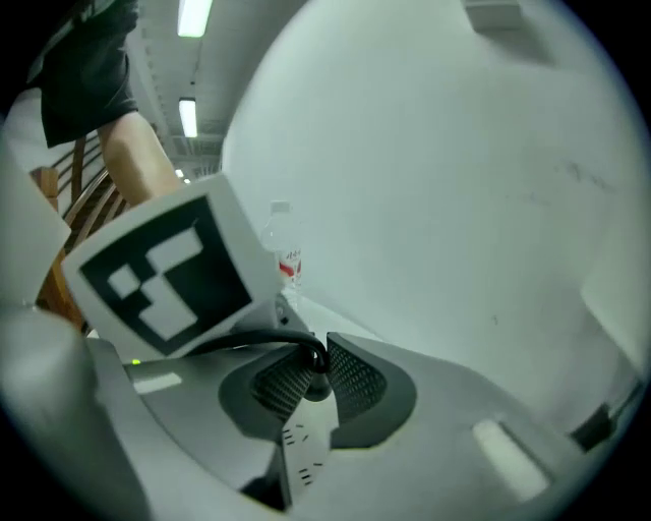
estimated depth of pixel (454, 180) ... 0.142 m
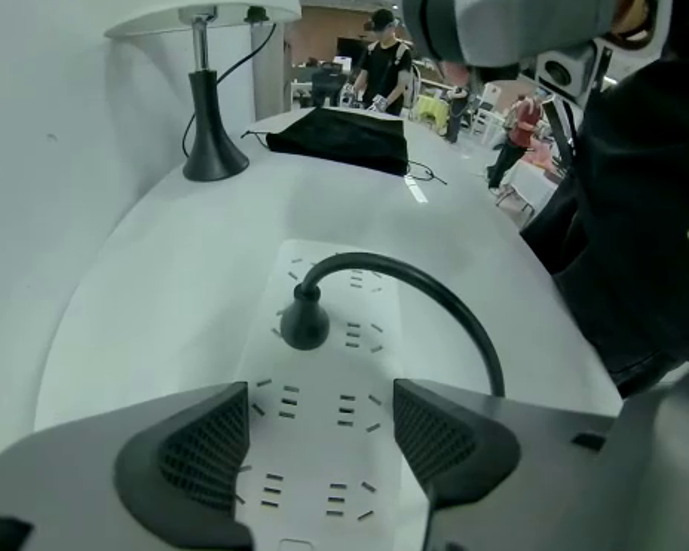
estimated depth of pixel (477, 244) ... 0.268 m
